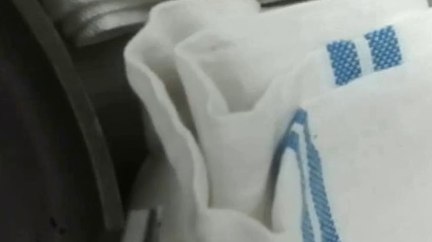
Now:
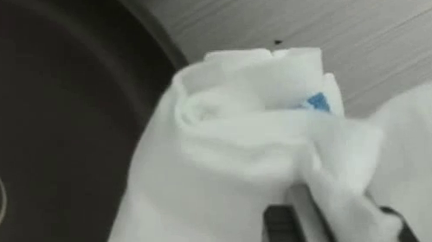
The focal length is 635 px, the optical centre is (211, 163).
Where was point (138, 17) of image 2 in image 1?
[61, 79]
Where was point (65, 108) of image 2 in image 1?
out of view
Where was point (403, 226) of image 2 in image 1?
moved
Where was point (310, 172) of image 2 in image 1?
moved
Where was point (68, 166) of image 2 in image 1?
out of view
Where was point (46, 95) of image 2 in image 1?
out of view
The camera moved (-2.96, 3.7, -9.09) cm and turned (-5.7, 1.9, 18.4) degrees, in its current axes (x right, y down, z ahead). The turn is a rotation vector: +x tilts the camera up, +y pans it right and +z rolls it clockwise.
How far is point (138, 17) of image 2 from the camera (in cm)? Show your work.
Match in image 1: (61, 79)
Lens distortion: small
Corrected for the turn = (61, 79) rotated by (5.7, -1.9, -18.4) degrees = (7, 70)
Parallax in x = 7 - 138 = -131 px
Pixels from centre = 7 - 211 = -204 px
Depth = (focal length * move right - pixels from centre * move ahead) / parallax = (635 * (-2.96) - (-204) * (-9.09)) / (-131) = (-1879.6 - 1854.36) / (-131) = -3733.96 / (-131) = 28.5 cm
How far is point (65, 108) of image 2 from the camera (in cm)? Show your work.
Match in image 1: out of view, so can't triangulate
Depth by eye: about 35.5 cm
